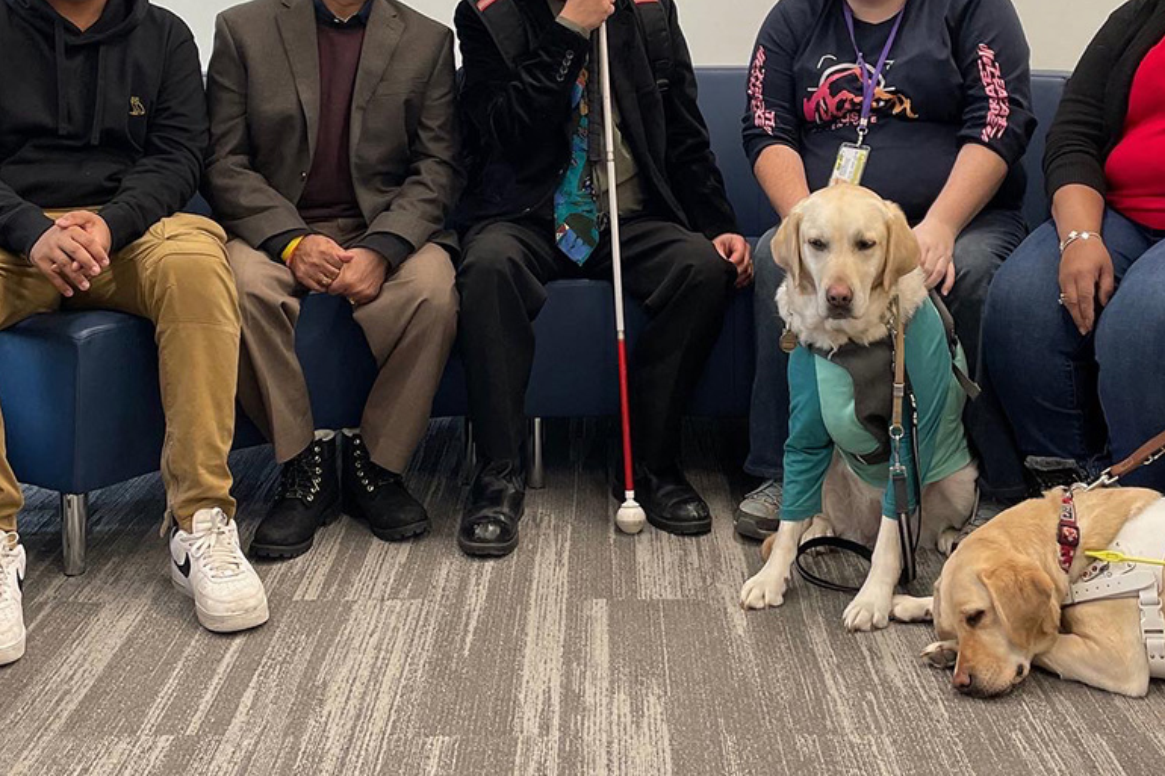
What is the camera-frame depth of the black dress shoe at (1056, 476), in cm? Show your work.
Opposite edges: (1028, 478), (1085, 467)
Physical span across the line of sight: about 11.1 cm
Span in pixels = sqrt((1085 - 1028)^2 + (478 - 467)^2) = 58 px
Focal length: about 1250 px
Depth = focal length * physical span / span in pixels = 1250 * 11.1 / 58 = 239.2 cm
